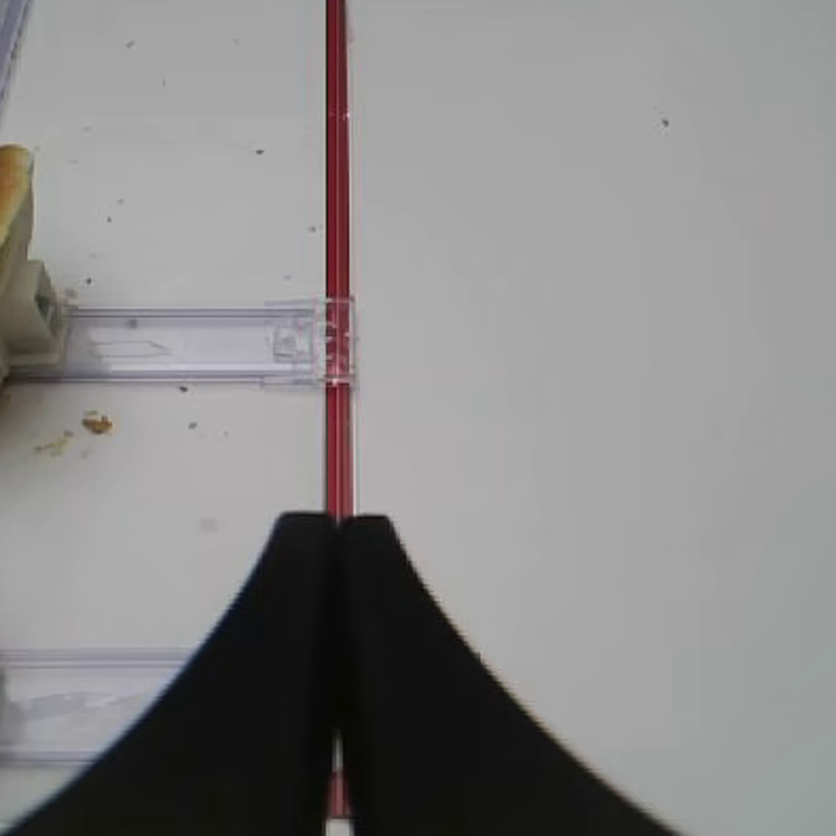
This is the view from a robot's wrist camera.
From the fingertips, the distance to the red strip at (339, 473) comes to 240mm.
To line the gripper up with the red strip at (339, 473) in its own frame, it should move 2mm to the right and 118mm down.
